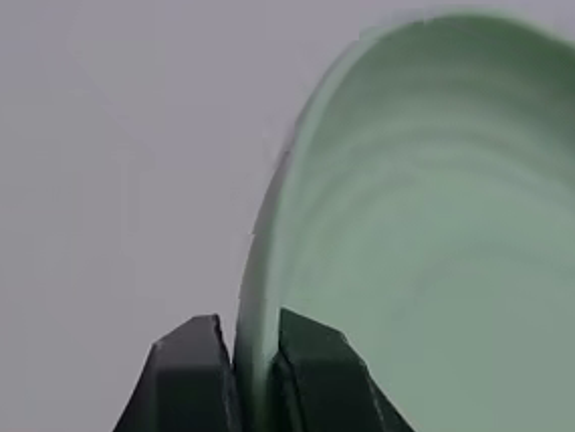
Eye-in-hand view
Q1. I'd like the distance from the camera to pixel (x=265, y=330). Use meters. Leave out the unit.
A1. 0.084

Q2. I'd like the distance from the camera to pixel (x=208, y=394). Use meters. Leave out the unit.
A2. 0.072

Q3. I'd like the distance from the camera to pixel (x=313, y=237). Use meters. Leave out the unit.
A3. 0.125

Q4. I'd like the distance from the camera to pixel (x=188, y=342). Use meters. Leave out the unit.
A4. 0.079

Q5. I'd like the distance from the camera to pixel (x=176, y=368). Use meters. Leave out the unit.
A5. 0.075

